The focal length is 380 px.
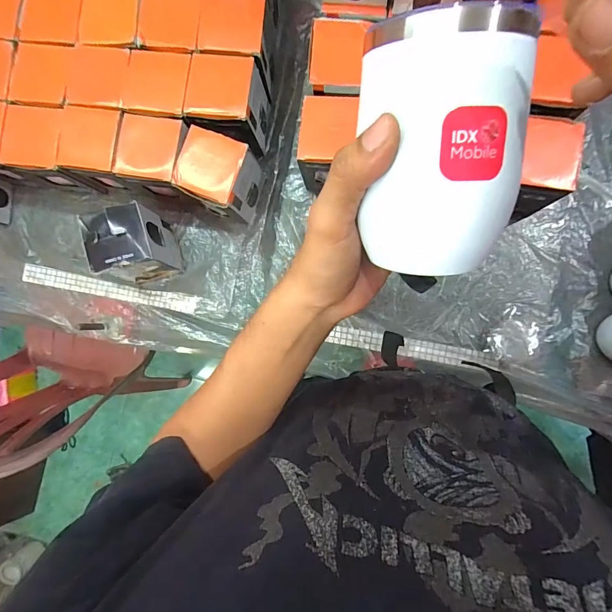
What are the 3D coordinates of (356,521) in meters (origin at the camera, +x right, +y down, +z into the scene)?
(0.026, 0.113, 0.198)

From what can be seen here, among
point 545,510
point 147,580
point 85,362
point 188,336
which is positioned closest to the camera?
point 147,580

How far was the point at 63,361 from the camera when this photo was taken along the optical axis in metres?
1.156

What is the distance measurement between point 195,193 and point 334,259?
1.255 ft

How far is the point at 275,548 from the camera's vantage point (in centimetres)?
18.5

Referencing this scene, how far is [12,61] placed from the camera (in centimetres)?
55.6

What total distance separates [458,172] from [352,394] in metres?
0.242

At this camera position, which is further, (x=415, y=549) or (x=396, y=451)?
(x=396, y=451)

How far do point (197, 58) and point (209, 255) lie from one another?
11.33 inches

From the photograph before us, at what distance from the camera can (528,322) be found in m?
0.593

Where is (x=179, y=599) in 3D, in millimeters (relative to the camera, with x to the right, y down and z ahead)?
(-57, 132, 169)

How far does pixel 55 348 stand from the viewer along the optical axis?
1.155m

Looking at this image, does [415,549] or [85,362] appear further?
[85,362]

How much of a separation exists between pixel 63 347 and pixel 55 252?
61.0 cm

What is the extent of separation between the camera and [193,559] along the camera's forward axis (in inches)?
7.47

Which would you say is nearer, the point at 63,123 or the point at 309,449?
the point at 309,449

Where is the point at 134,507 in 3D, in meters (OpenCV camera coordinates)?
(-0.112, 0.132, 0.245)

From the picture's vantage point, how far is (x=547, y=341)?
58.2 cm

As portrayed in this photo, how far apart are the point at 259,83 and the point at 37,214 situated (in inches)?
18.24

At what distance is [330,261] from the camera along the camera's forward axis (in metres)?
0.214

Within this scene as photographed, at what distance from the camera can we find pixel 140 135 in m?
0.535

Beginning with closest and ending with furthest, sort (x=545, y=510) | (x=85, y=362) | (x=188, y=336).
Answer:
(x=545, y=510) → (x=188, y=336) → (x=85, y=362)

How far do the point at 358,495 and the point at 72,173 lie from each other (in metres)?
0.626
